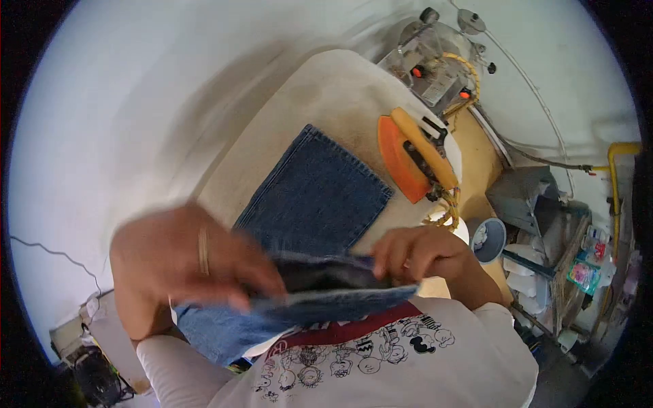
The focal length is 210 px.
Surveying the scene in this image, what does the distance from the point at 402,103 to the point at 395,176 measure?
0.171 metres

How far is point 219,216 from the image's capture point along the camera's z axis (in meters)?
0.479

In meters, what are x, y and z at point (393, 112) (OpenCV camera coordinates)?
(0.111, -0.152, 0.322)

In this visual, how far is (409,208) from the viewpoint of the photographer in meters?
0.435

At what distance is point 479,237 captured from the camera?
44.04 inches

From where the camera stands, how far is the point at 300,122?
1.456 ft

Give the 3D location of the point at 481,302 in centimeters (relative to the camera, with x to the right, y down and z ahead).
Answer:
(24.4, 16.1, 23.6)

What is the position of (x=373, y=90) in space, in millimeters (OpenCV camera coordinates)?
(104, -256, 424)

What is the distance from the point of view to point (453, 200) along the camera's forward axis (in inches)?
13.55

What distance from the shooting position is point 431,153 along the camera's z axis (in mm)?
317

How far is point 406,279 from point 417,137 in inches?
9.54

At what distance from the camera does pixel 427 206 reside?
430 mm

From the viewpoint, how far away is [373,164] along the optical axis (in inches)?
17.47

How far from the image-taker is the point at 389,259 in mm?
192

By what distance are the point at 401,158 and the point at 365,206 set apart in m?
0.129

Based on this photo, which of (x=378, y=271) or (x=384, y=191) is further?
(x=384, y=191)

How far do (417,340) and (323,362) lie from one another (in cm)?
11.0

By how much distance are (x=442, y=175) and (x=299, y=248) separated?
337mm

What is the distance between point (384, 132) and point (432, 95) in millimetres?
181
